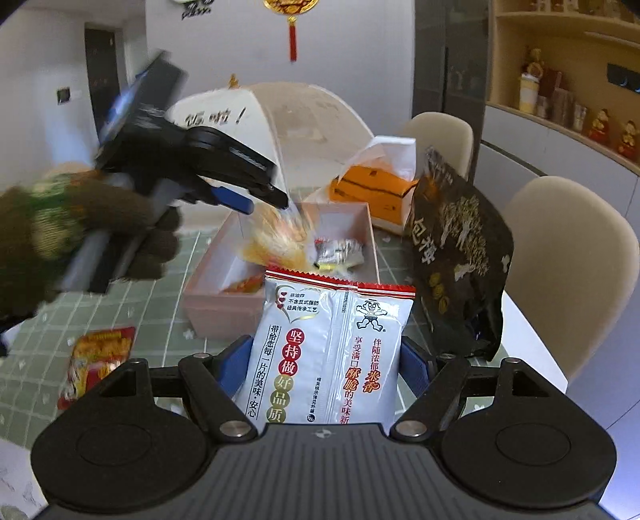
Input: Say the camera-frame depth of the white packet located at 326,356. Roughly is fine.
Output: Close to 4in.
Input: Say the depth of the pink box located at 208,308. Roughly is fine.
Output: Close to 11in.
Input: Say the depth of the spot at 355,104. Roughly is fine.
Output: Close to 71in.
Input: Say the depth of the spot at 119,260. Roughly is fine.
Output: Close to 6in.
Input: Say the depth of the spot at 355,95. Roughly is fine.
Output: Close to 70in.
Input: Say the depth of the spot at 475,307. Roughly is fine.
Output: Close to 9in.
